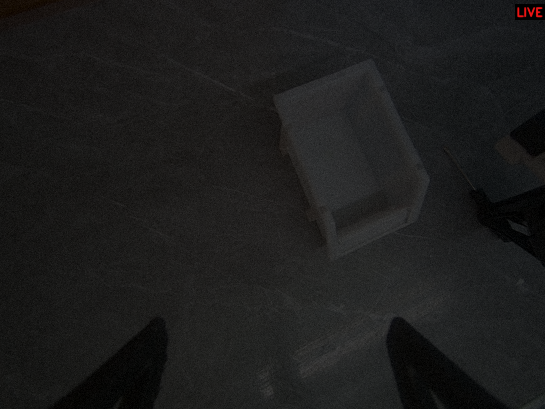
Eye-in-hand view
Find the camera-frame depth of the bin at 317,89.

Approximately 9.8 inches

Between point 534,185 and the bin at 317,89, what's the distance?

Approximately 13.3 inches

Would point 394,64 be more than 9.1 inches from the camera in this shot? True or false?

True

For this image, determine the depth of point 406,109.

Approximately 12.6 inches

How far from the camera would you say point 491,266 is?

Approximately 11.6 inches

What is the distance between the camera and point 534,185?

Approximately 12.1 inches

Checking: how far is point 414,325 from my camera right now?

Approximately 11.3 inches

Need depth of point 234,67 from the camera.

Approximately 13.0 inches

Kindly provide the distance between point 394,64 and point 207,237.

Approximately 14.0 inches

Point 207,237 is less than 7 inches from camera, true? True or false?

False

